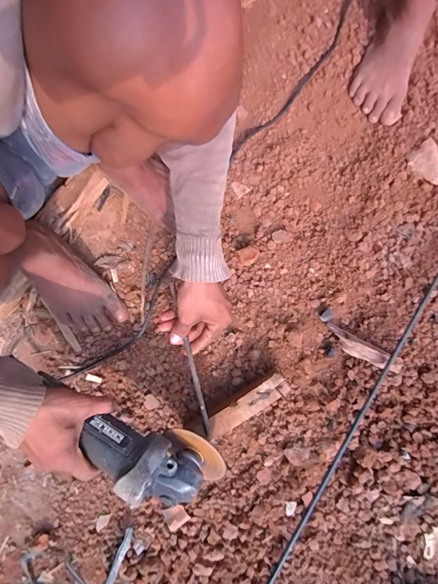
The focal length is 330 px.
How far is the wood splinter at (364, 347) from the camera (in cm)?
55.0
